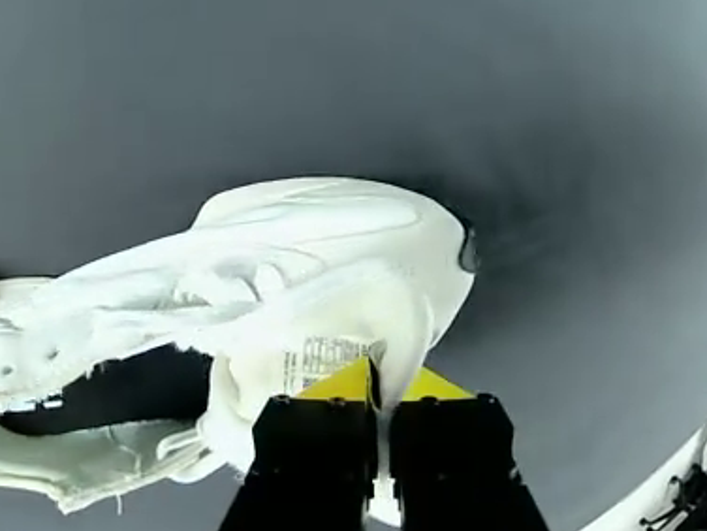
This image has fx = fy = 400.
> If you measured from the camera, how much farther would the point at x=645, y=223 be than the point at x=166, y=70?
8.5 centimetres
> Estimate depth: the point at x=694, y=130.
24.9 centimetres
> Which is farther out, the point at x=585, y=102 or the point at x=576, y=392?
The point at x=576, y=392
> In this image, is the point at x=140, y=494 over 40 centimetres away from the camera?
No
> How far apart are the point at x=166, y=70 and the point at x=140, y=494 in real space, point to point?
25.4 centimetres
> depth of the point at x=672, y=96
23.5 centimetres
